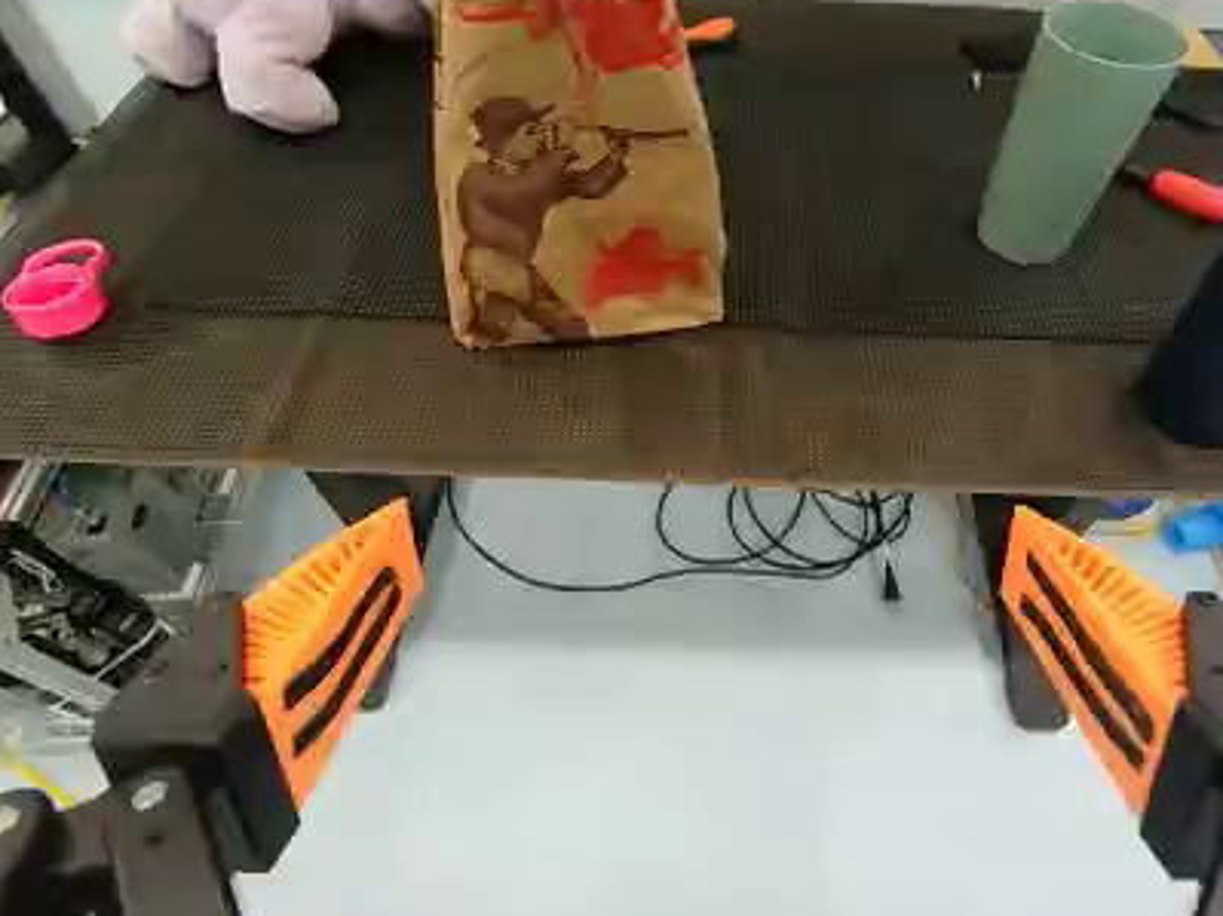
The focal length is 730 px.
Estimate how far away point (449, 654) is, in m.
1.00
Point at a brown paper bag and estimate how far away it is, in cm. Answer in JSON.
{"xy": [571, 139], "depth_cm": 37.0}
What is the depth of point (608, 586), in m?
1.07
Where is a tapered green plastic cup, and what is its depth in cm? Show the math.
Location: (1074, 130)
Endpoints: (1015, 103), (1122, 157)
Apparent span = √((1122 − 1015)² + (157 − 103)²) = 120 px
True span ≈ 7.8 cm
Distance from the camera = focal length × true span ÷ apparent span = 730 × 7.8 ÷ 120 = 47.5 cm
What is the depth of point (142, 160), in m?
0.61
